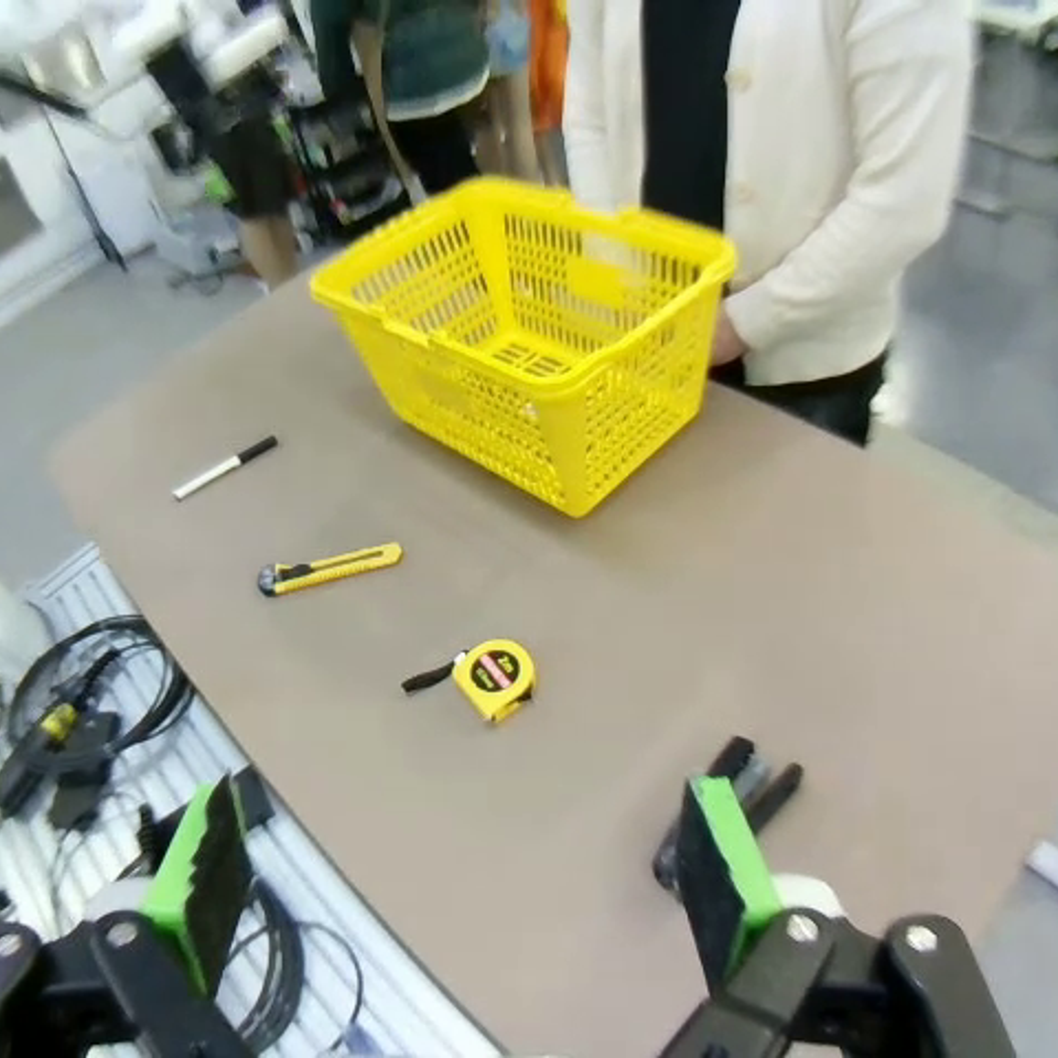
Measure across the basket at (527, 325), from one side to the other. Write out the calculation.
Physical span ~ 27.9 cm
Opposite edges: (448, 446), (583, 208)
Span in the image = sqrt((583 - 448)**2 + (446 - 208)**2) = 274 px
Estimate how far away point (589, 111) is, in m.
0.845
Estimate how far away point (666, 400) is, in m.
0.693
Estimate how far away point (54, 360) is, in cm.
328.4
